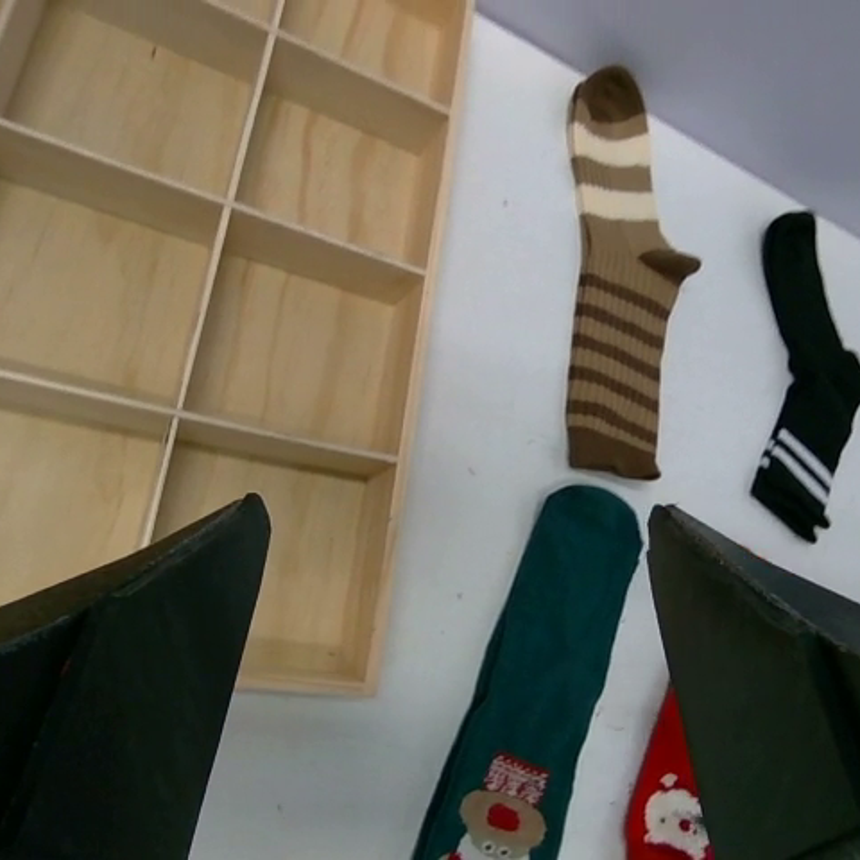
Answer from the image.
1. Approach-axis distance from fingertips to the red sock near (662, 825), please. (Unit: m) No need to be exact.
0.01 metres
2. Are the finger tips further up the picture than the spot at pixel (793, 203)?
no
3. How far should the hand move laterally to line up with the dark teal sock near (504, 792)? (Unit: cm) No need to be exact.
right: 2 centimetres
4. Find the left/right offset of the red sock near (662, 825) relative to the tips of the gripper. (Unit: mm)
right: 119 millimetres
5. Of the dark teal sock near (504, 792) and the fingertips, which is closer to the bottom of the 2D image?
the dark teal sock near (504, 792)
